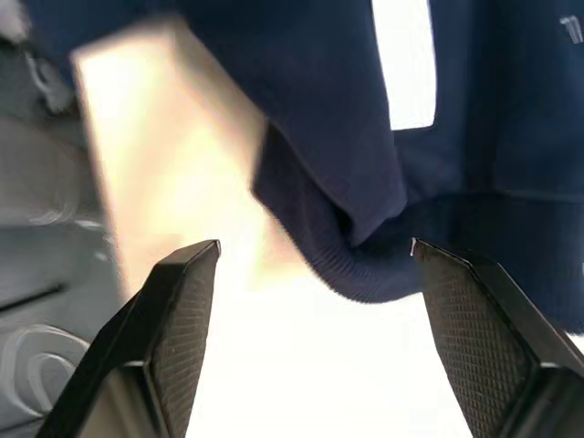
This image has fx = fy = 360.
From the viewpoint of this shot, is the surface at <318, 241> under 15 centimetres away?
Yes.
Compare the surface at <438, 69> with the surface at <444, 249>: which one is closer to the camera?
The surface at <444, 249>.
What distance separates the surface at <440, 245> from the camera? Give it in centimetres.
8.9 centimetres.
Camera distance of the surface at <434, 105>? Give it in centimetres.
13.1 centimetres.
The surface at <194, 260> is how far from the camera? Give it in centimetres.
7.9 centimetres.
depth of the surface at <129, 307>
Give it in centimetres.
6.7 centimetres.
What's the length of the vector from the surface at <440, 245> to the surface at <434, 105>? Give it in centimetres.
6.6 centimetres.
